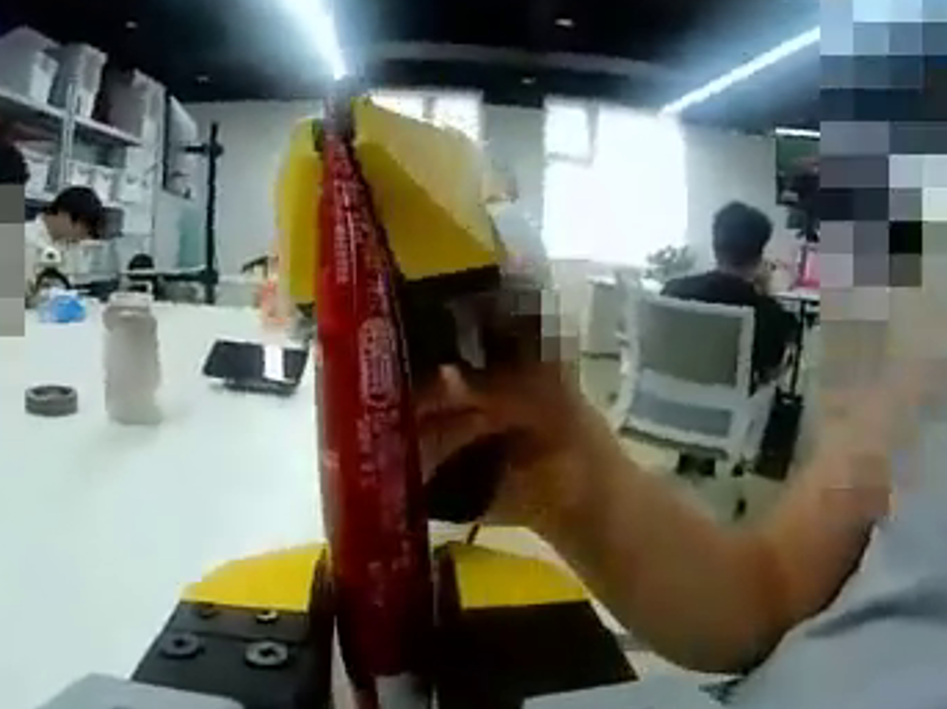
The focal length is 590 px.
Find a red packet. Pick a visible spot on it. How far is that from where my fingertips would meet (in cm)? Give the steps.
Where the fingertips would meet: at (392, 503), depth ≈ 12.4 cm
Red packet: at (376, 522), depth ≈ 8.8 cm
Ahead = object depth − fingertip depth = 8.8 − 12.4 = -3.6 cm
Right of the fingertips ≈ -0.2 cm
Down from the fingertips ≈ -1.1 cm
Straight-line distance = √(ahead² + right² + down²) = √((-3.6)² + (-0.2)² + (-1.1)²) = 3.8 cm
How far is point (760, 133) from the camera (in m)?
5.078
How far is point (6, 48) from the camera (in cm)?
320.4
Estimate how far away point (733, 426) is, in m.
1.842
